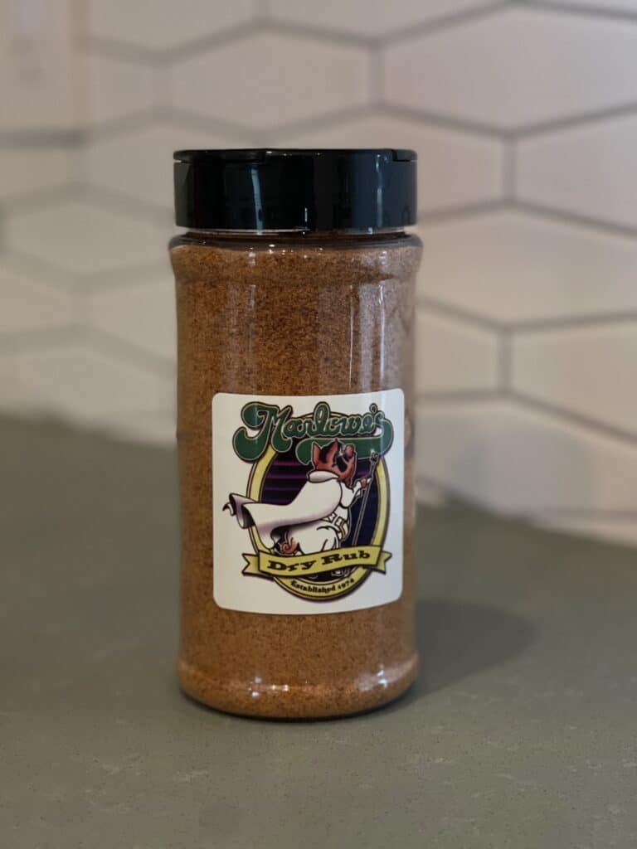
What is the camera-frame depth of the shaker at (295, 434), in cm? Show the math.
Edge pixels: (292, 148), (292, 720)
Physical size parallel to the image plane ≈ 16.6 cm
Size in the image = 720 - 148 = 572 px
Focal length ≈ 1570 px
Depth = focal length * physical size / size in the image = 1570 * 16.6 / 572 = 45.6 cm
